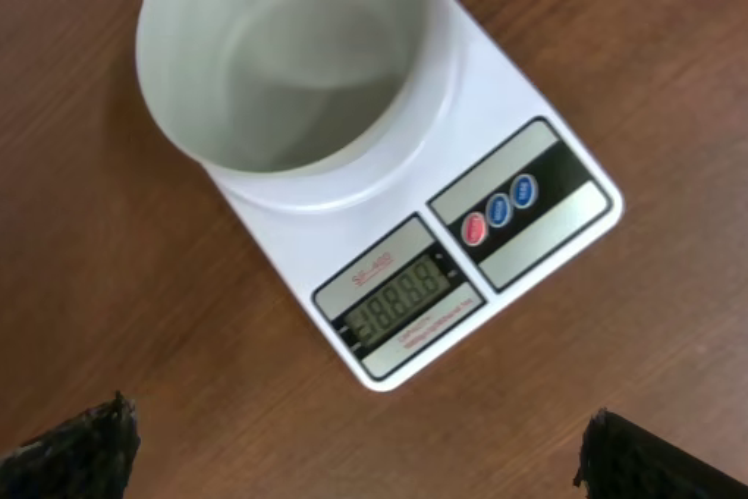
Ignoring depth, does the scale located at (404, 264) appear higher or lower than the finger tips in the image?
Higher

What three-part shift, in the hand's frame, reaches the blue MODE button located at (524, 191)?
Right: 2.9 in; up: 0.2 in; forward: 5.7 in

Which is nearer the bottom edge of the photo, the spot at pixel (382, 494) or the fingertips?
The spot at pixel (382, 494)

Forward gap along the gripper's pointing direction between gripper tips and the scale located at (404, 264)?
5.4 in

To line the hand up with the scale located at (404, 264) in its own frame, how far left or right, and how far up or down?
Right: 0.7 in; down: 1.2 in

